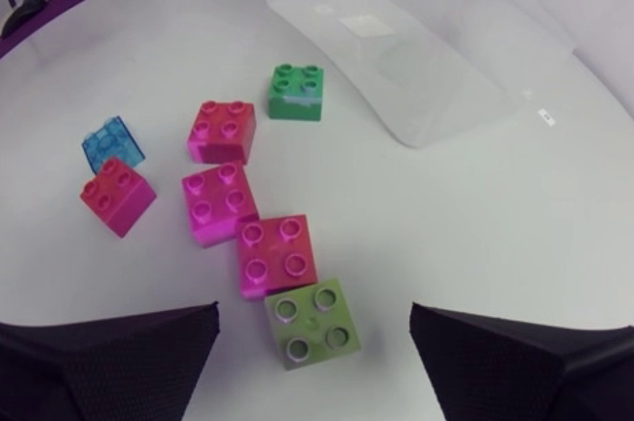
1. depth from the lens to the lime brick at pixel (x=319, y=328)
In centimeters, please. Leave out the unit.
11.8
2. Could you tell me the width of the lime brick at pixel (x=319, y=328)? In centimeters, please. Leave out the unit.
3.1
